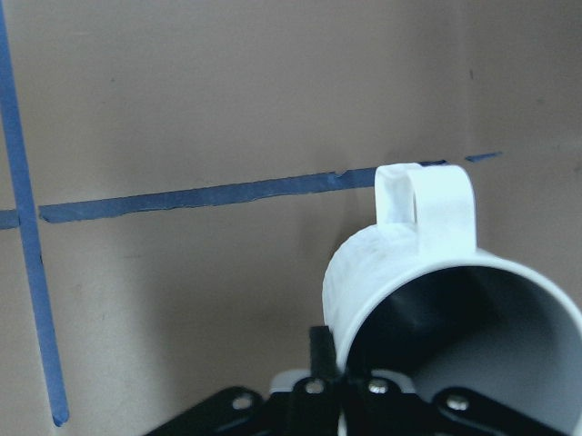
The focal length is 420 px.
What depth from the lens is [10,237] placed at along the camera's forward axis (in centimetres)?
22.8

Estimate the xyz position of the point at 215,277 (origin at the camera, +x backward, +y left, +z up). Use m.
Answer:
(-0.229, 0.043, -0.032)

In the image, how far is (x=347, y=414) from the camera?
0.383 ft

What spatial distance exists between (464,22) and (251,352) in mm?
210

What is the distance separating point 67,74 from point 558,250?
0.914 feet

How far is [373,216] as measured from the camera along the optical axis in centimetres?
22.6

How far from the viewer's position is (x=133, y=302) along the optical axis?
231 millimetres

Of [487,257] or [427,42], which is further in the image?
[427,42]

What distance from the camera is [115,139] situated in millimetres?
225

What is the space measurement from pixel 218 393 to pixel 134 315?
0.453ft

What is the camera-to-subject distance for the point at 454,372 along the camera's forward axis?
18.8 cm

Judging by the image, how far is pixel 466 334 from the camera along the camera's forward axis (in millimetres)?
191

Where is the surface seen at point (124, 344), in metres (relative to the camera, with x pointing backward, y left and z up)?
(-0.233, 0.094, -0.069)

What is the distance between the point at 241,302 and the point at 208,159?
80 mm

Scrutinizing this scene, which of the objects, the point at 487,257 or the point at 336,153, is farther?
the point at 336,153

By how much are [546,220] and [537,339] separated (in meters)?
0.091

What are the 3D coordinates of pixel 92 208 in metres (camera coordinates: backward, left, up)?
(-0.227, 0.108, 0.006)

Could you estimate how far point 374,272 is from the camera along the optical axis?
0.159 meters

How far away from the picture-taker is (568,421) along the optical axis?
0.141 metres

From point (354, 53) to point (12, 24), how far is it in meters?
0.181
